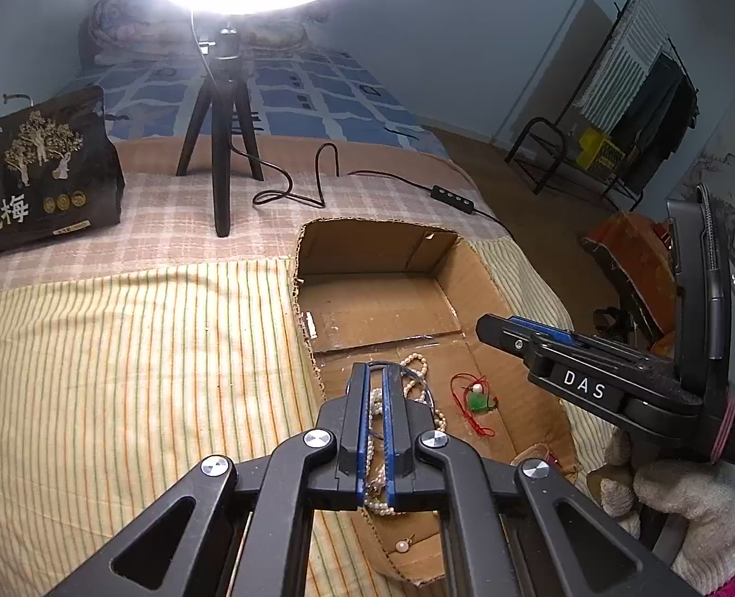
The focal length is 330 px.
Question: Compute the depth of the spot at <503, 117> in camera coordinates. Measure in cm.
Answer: The camera is 175.8 cm from the spot at <503, 117>.

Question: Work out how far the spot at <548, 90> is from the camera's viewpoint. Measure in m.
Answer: It's roughly 1.601 m from the lens.

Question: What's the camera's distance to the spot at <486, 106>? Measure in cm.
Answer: Approximately 167.4 cm.

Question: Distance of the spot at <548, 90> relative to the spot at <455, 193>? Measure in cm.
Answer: Somewhere around 192.7 cm.

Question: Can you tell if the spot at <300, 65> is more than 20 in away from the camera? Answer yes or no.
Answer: yes

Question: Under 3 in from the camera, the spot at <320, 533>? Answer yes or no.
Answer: no

